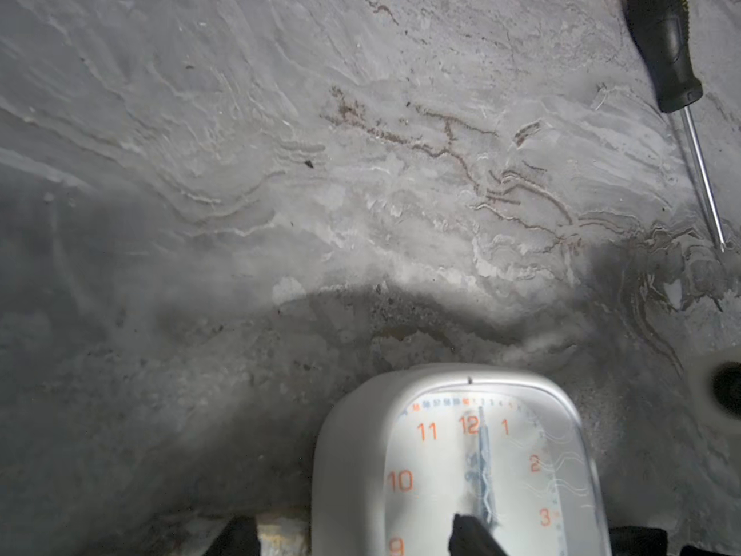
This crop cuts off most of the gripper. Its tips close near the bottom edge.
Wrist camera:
Query: Along the approach direction, how far must the gripper still advance to reach the white rounded plastic alarm case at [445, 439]? Reply in plain English.
Result: To be level with the white rounded plastic alarm case, the gripper must still advance 4.2 cm.
Query: What lateral correction lines the TCP up with the white rounded plastic alarm case? Reply in plain English.
Result: The lateral shift required before the jaws line up with the white rounded plastic alarm case is 3.2 cm to the right.
